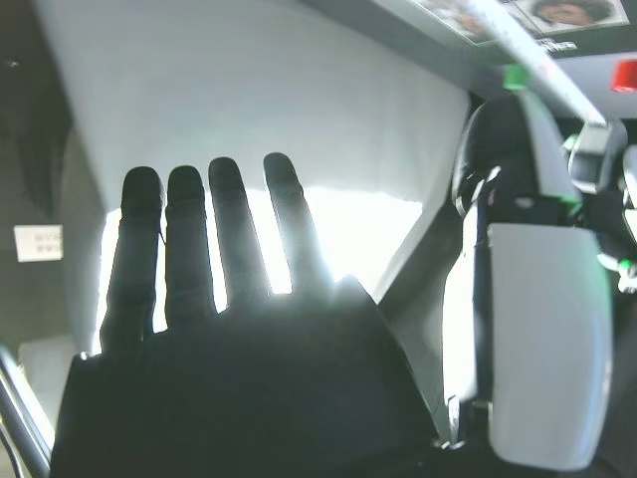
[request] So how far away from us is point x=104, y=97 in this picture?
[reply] Around 9.3 in
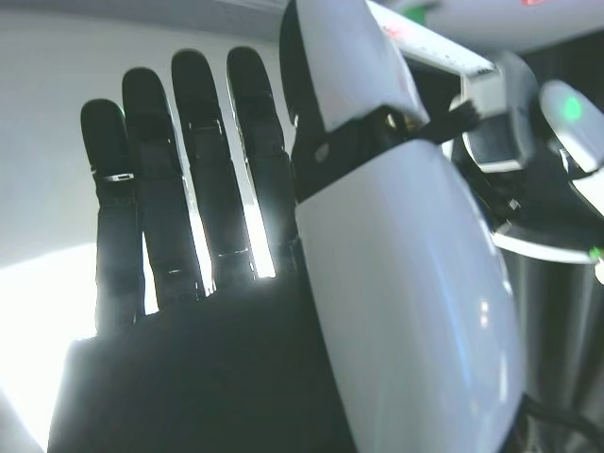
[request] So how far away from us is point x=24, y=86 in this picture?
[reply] Around 8.8 in
